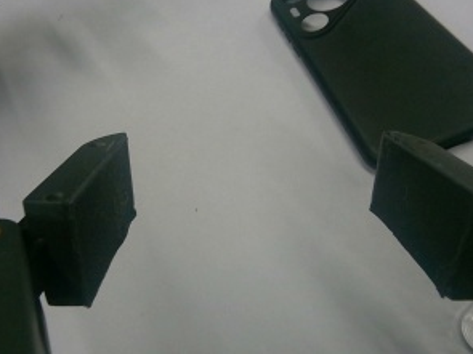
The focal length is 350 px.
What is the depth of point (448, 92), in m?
0.176
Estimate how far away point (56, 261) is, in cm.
7.0
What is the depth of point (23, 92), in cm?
32.1
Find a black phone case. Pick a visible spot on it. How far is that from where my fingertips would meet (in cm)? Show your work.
Where the fingertips would meet: pixel (256, 181), depth ≈ 11.2 cm
Black phone case: pixel (403, 80), depth ≈ 18.8 cm
Forward = object depth − fingertip depth = 18.8 − 11.2 = 7.6 cm
Right of the fingertips ≈ 8.6 cm
Down from the fingertips ≈ -5.0 cm
Straight-line distance = √(forward² + right² + down²) = √(7.6² + 8.6² + (-5.0)²) = 12.5 cm
